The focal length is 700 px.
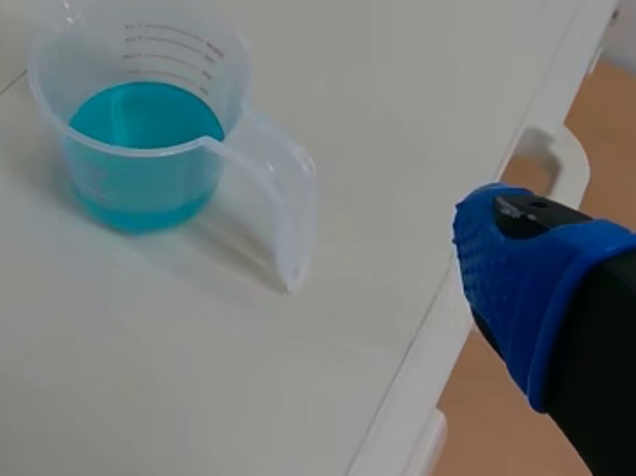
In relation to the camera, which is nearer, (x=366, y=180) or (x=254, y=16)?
(x=366, y=180)

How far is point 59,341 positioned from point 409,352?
16.6 cm

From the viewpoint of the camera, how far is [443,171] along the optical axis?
1.322ft

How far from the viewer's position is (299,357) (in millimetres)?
333

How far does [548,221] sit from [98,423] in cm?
25.2

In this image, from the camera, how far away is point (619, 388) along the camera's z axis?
87mm

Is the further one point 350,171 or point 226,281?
point 350,171

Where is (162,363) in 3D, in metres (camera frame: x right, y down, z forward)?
(-0.072, 0.057, 0.319)

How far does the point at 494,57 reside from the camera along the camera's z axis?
1.488ft

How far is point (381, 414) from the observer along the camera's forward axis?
12.91 inches

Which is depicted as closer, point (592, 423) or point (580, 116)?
point (592, 423)

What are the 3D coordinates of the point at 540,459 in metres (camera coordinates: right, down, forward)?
(0.175, 0.174, 0.575)

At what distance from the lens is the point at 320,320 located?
1.129 feet

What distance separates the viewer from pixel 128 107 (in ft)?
1.144

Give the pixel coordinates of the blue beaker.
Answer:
[139, 107]

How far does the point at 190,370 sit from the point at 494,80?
0.867 ft

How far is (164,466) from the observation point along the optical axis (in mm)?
299

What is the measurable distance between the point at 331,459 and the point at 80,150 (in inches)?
6.75
